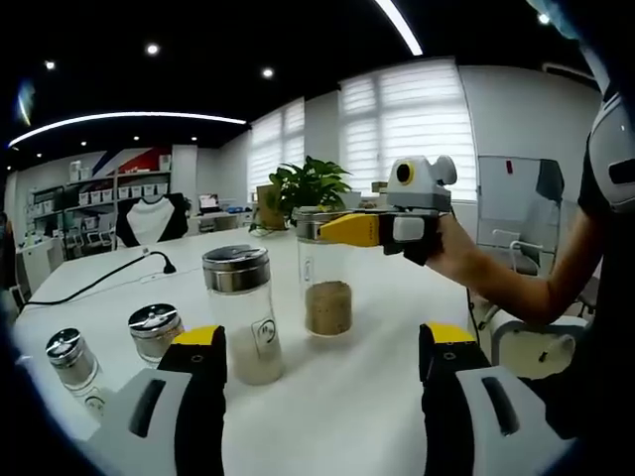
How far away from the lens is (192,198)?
168.84 inches

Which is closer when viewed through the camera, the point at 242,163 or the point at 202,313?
the point at 202,313

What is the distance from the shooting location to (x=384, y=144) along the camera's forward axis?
2.27m

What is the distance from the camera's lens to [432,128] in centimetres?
188.2

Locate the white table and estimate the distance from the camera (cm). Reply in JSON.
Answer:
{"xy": [347, 407], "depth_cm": 12.7}

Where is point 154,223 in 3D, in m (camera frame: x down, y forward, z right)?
(-0.068, 0.863, -0.927)

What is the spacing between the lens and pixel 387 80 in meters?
2.04

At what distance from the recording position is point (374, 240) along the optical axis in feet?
0.55

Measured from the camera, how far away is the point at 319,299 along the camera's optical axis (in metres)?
0.18

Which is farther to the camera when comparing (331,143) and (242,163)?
(242,163)

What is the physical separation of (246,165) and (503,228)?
4.49 m

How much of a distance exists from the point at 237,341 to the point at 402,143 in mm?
2506

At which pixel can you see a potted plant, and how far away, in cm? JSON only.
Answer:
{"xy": [308, 188], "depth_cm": 90.5}

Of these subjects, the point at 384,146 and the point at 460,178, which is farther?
the point at 384,146

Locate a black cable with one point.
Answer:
(119, 269)

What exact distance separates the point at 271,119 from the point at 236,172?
154.3cm

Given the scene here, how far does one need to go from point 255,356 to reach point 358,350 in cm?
11.4

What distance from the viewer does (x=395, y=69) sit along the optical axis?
1.93 metres

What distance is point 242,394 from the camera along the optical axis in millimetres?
135

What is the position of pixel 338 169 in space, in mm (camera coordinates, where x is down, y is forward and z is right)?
(-299, 900, 65)

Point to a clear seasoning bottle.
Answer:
(327, 293)
